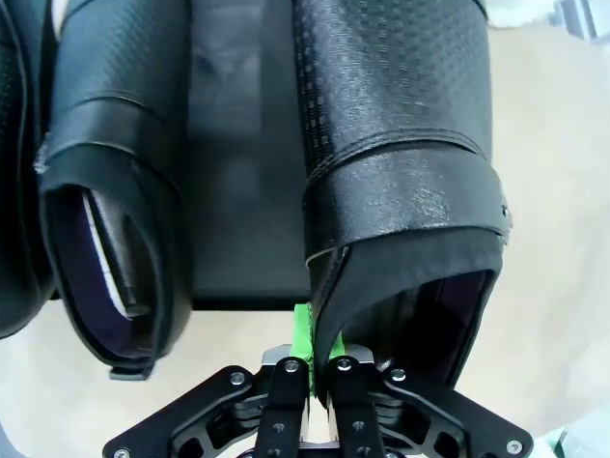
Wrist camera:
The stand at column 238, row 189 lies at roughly 224 millimeters from the camera.
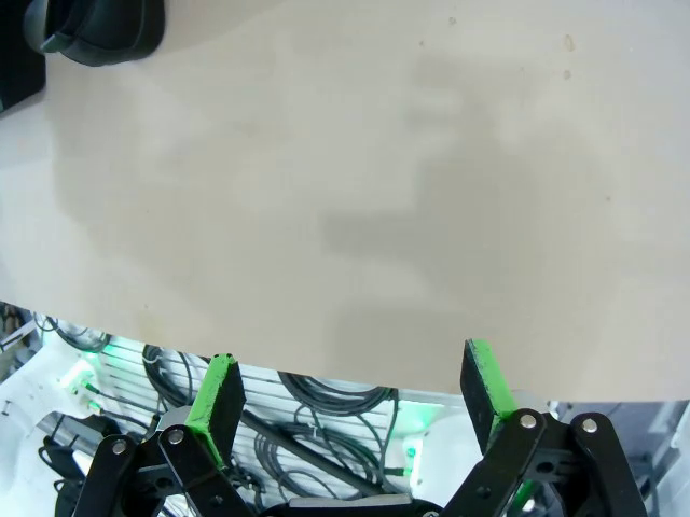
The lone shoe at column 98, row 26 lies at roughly 191 millimeters from the camera.
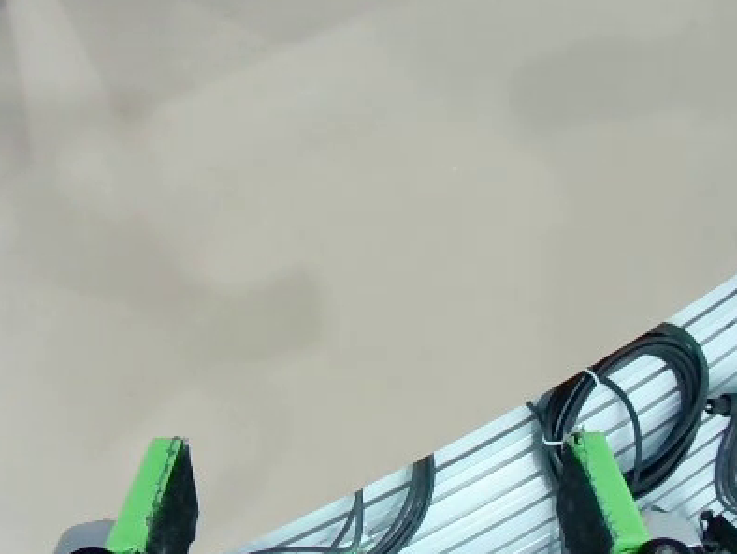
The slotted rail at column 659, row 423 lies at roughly 589 millimeters from the camera.
